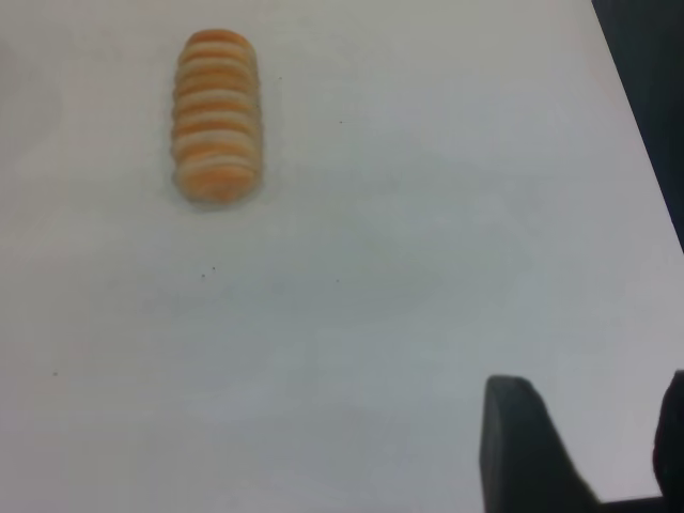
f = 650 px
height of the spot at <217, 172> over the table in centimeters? approx. 4.0 cm
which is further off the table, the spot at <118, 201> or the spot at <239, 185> the spot at <239, 185>
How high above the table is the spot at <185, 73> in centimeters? approx. 4.0 cm
